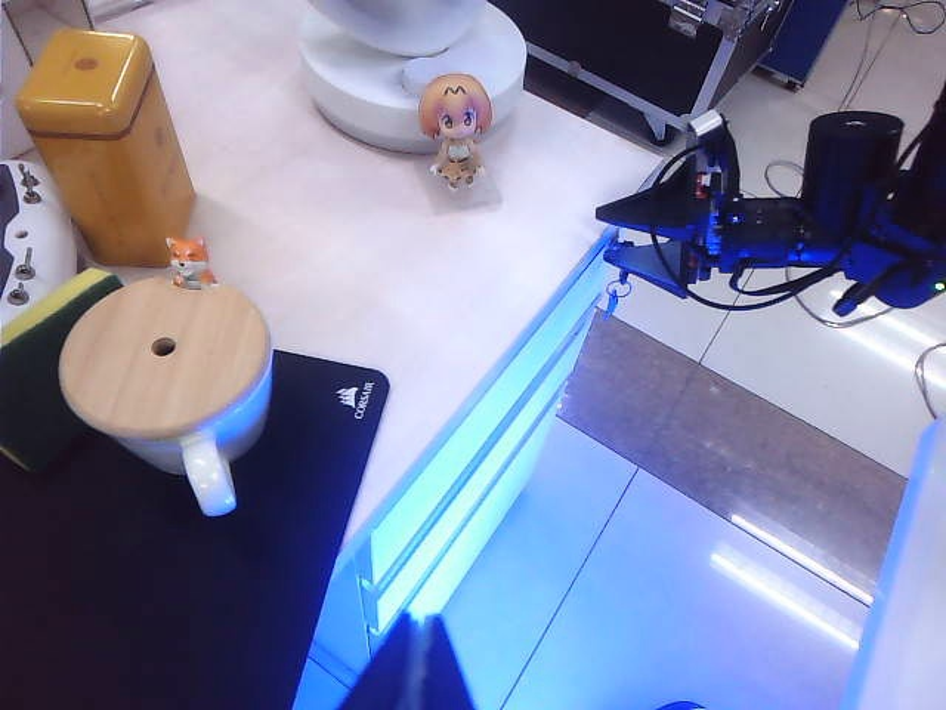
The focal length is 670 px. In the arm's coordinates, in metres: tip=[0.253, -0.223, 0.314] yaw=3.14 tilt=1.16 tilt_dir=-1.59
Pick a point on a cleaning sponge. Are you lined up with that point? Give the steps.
Cleaning sponge: pixel (46, 370)
Spot straight below the gripper: below the image
Gap right in the image ≈ -0.226 m
Gap up in the image ≈ 0.191 m
Image right, in the arm's axes = (cos(yaw), sin(yaw)) = (cos(3.14), sin(3.14)) = (-1.000, 0.002)
Image up, in the arm's axes = (-sin(yaw), cos(yaw)) = (-0.002, -1.000)
Move = gap right * image right + gap up * image up = -0.226 * (-1.000, 0.002) + 0.191 * (-0.002, -1.000) = (0.226, -0.191) m
New position = tip + move = (0.253, -0.223) + (0.226, -0.191) = (0.479, -0.414) m
Distance to move = sqrt(0.226^2 + (-0.191)^2) = 0.296 m
Lined up (within 0.02 m)? 0.296 >= 0.02, so no
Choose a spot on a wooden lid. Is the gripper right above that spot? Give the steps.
Wooden lid: pixel (164, 355)
Spot straight below the gripper: below the image
Gap right in the image ≈ -0.157 m
Gap up in the image ≈ 0.193 m
Image right, in the arm's axes = (cos(yaw), sin(yaw)) = (cos(3.14), sin(3.14)) = (-1.000, 0.002)
Image up, in the arm's axes = (-sin(yaw), cos(yaw)) = (-0.002, -1.000)
Move = gap right * image right + gap up * image up = -0.157 * (-1.000, 0.002) + 0.193 * (-0.002, -1.000) = (0.157, -0.193) m
New position = tip + move = (0.253, -0.223) + (0.157, -0.193) = (0.410, -0.416) m
Distance to move = sqrt(0.157^2 + (-0.193)^2) = 0.249 m
Lined up (within 0.02 m)? 0.249 >= 0.02, so no
